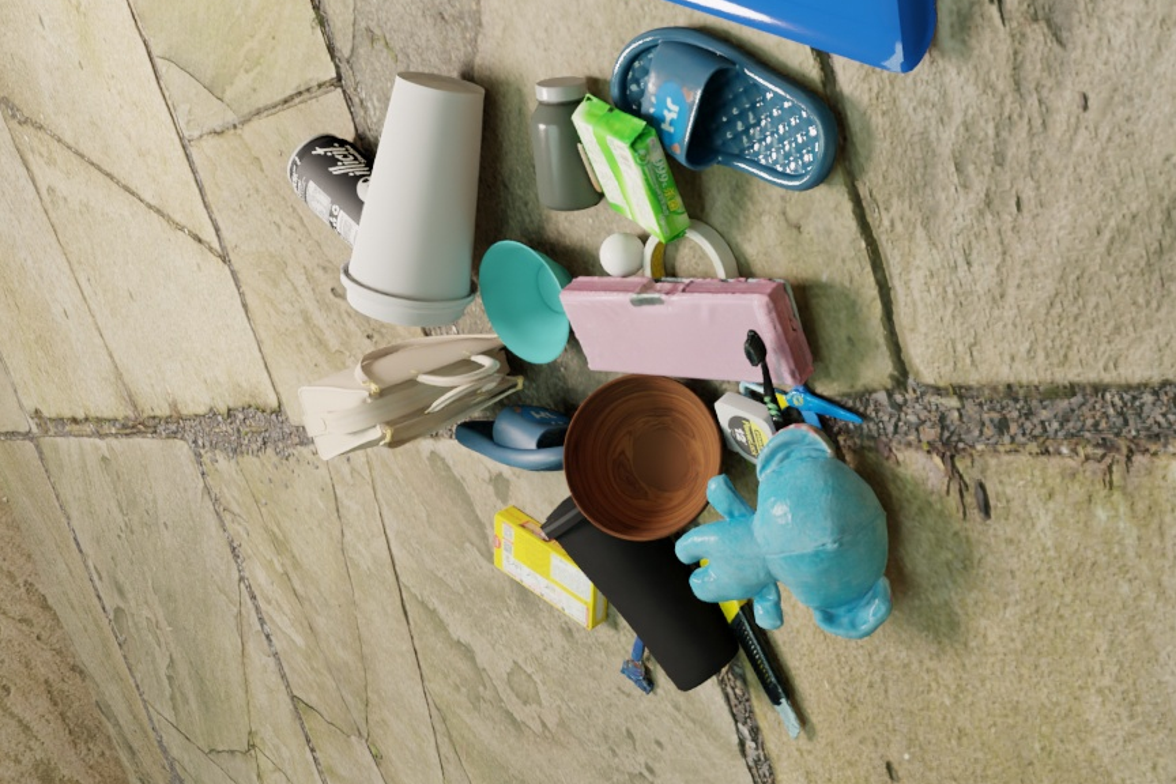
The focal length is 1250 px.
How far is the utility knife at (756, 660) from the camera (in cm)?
117.9
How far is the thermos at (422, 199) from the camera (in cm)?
118.3
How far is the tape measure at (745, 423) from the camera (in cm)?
107.3
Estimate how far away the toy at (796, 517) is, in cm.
103.8
